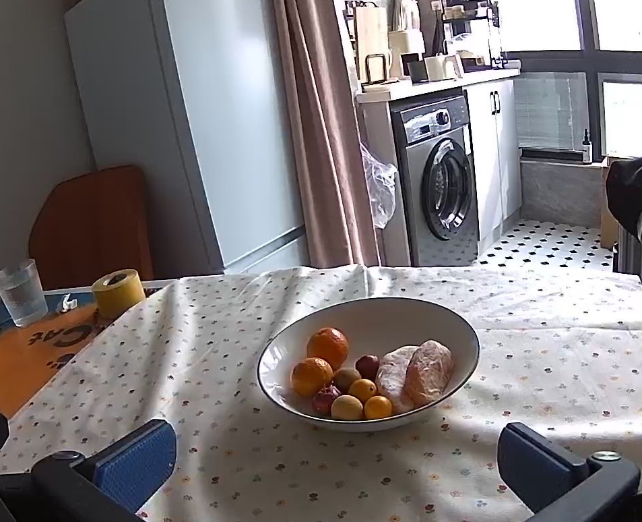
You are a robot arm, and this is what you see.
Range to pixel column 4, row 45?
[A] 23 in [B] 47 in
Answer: [B] 47 in
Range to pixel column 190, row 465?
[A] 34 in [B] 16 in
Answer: [B] 16 in
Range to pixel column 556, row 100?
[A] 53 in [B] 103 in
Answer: [B] 103 in
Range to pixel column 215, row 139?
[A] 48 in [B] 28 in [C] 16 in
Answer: [A] 48 in
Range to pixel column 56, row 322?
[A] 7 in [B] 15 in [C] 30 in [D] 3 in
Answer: [C] 30 in
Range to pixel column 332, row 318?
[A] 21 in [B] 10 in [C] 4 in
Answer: [A] 21 in
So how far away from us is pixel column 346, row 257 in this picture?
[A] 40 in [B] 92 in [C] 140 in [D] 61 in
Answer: [D] 61 in
